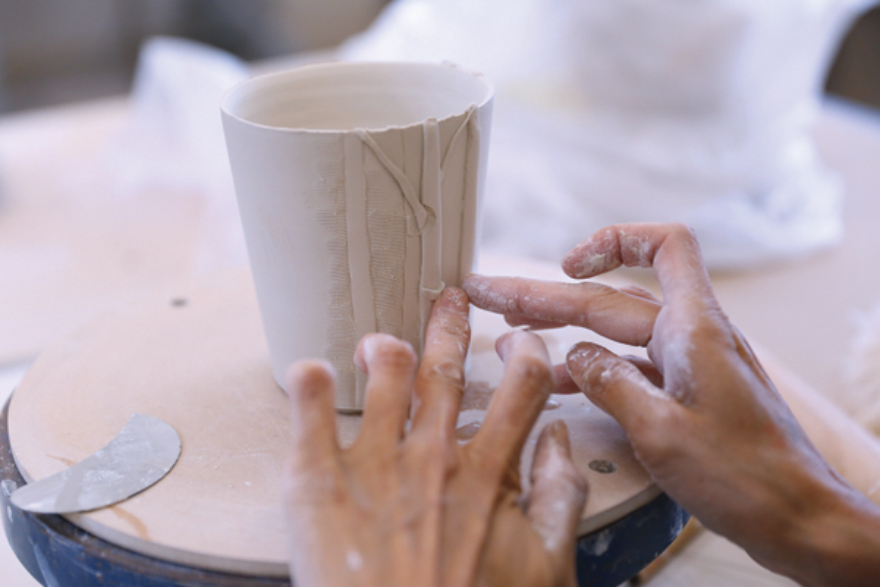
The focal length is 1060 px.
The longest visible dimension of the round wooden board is 262 millimeters.
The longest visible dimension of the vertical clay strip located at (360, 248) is 106 millimeters.
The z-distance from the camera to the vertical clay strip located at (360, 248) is 419 millimeters.
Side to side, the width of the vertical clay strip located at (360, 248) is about 8 millimeters.
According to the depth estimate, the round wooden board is 442 millimeters from the camera.
